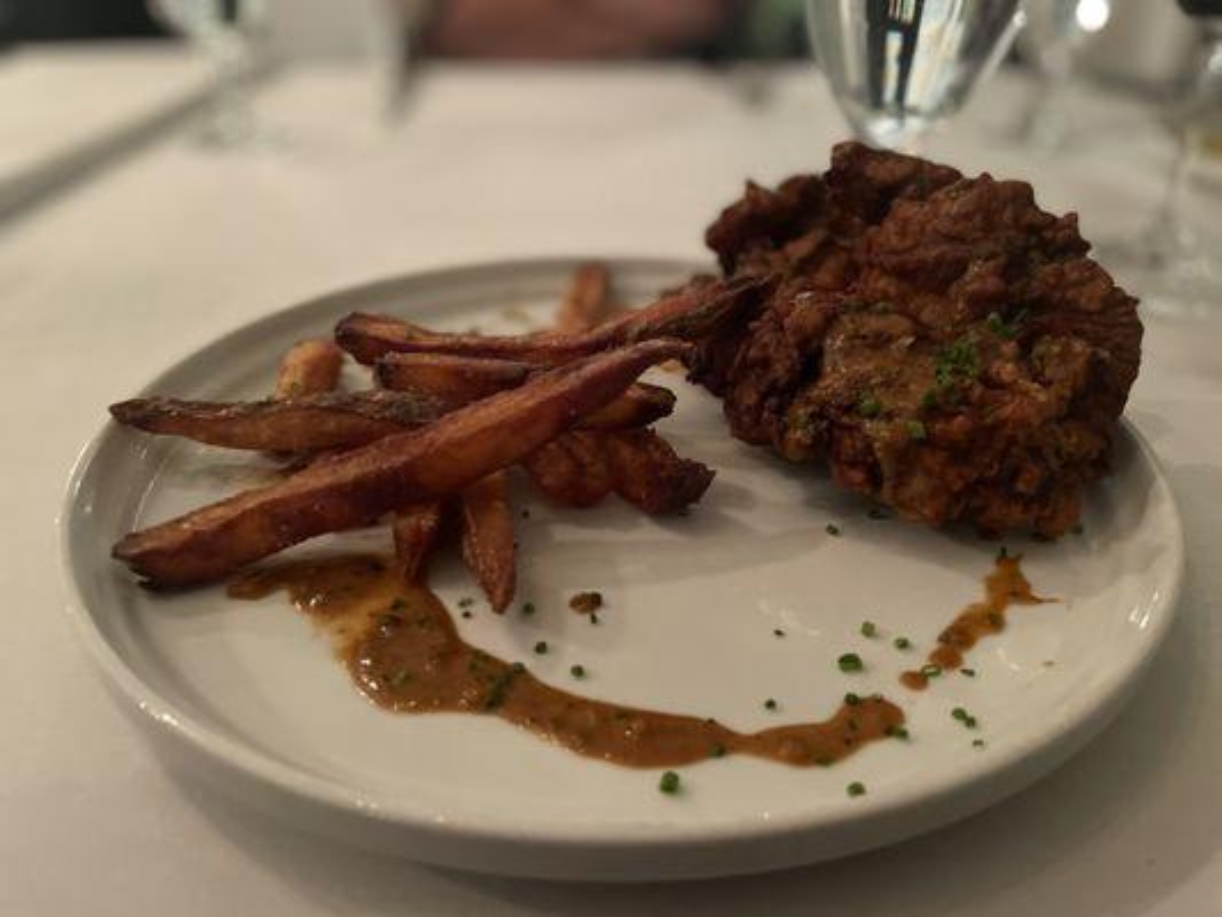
The real-world distance between the white plate at <640, 638> and the golden brown fry at <386, 473> is approximately 7 cm.
The span of the white plate along its longest direction is 24 cm.
The fried steak is approximately 12 cm in width.
The maximum extent of the golden brown fry at <386, 473> is roughly 14 cm.
The object referred to as the pile of french fries is roughly 17 cm long.
The depth of the fried steak is 44 cm.
The distance separating the brown sauce smear at <487, 684> and the pile of french fries at <445, 434> is roughly 6 cm.
